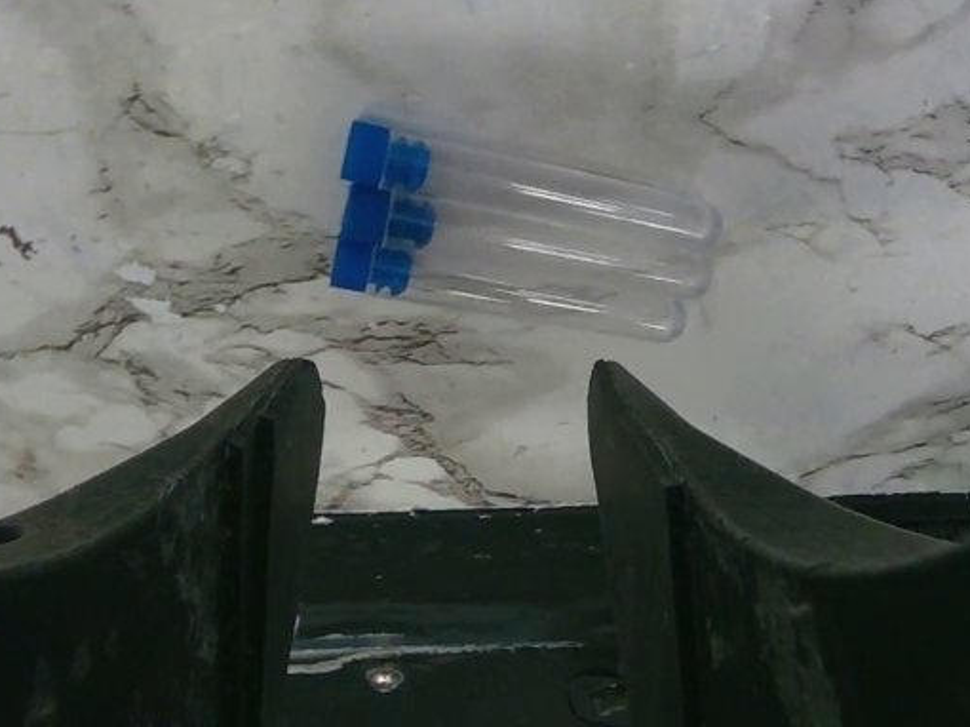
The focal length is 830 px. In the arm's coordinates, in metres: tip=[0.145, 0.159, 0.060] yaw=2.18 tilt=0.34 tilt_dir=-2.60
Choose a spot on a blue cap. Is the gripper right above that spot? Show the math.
Blue cap: pixel (385, 160)
Where the gripper would land: (454, 247)
Error right in the image ≈ -0.013 m
Error up in the image ≈ 0.026 m
Image right, in the arm's axes = (cos(yaw), sin(yaw)) = (cos(2.18), sin(2.18)) = (-0.572, 0.820)
Image up, in the arm's axes = (-sin(yaw), cos(yaw)) = (-0.820, -0.572)
Move = error right * image right + error up * image up = -0.013 * (-0.572, 0.820) + 0.026 * (-0.820, -0.572) = (-0.014, -0.026) m
Target = tip + move = (0.145, 0.159) + (-0.014, -0.026) = (0.131, 0.133) m
Length of the move = sqrt((-0.014)^2 + (-0.026)^2) = 0.030 m
Lined up (within 0.02 m)? 0.030 >= 0.02, so no
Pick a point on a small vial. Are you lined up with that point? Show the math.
Small vial: pixel (373, 269)
Where the gripper would land: (454, 247)
Error right in the image ≈ -0.017 m
Error up in the image ≈ 0.001 m
Image right, in the arm's axes = (cos(yaw), sin(yaw)) = (cos(2.18), sin(2.18)) = (-0.572, 0.820)
Image up, in the arm's axes = (-sin(yaw), cos(yaw)) = (-0.820, -0.572)
Move = error right * image right + error up * image up = -0.017 * (-0.572, 0.820) + 0.001 * (-0.820, -0.572) = (0.009, -0.015) m
Target = tip + move = (0.145, 0.159) + (0.009, -0.015) = (0.154, 0.144) m
Length of the move = sqrt(0.009^2 + (-0.015)^2) = 0.017 m
Lined up (within 0.02 m)? 0.017 < 0.02, so yes
